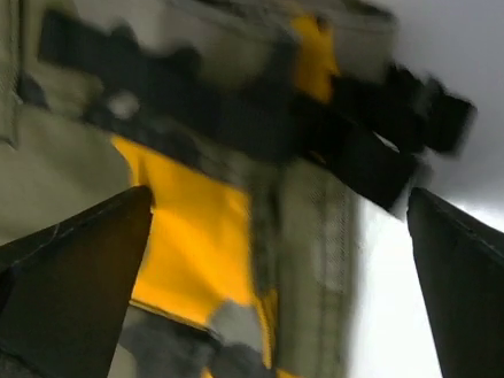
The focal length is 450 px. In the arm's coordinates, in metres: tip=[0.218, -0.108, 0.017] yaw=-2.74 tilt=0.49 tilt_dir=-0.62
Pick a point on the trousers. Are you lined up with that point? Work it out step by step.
Trousers: at (193, 215)
Spot straight below the gripper: (278, 199)
Error right in the picture ~ -0.022 m
Error up in the picture ~ 0.001 m
Picture right, in the arm's axes = (cos(yaw), sin(yaw)) = (cos(-2.74), sin(-2.74)) = (-0.920, -0.391)
Picture up, in the arm's axes = (-sin(yaw), cos(yaw)) = (0.391, -0.920)
Move = error right * picture right + error up * picture up = -0.022 * (-0.920, -0.391) + 0.001 * (0.391, -0.920) = (0.021, 0.008) m
Goal = tip + move = (0.218, -0.108) + (0.021, 0.008) = (0.239, -0.100) m
Distance to move = sqrt(0.021**2 + 0.008**2) = 0.022 m
Lined up (within 0.02 m)? 0.022 >= 0.02, so no
